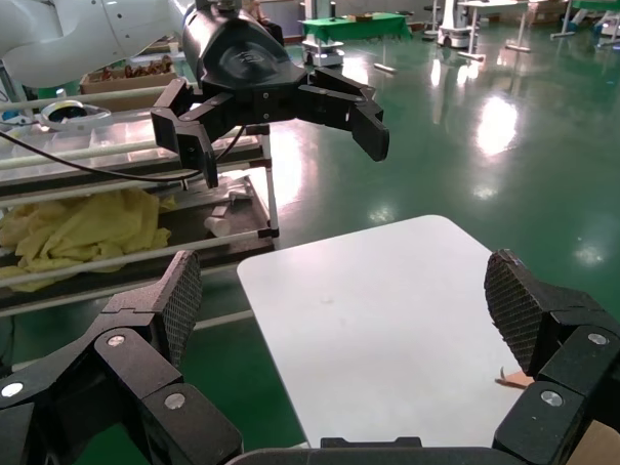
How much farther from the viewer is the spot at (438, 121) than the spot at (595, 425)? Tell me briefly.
Approximately 3.29 meters.
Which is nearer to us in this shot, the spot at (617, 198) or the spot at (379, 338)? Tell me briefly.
That's the spot at (379, 338).
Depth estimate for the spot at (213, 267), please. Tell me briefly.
The camera is 1.58 meters from the spot at (213, 267).
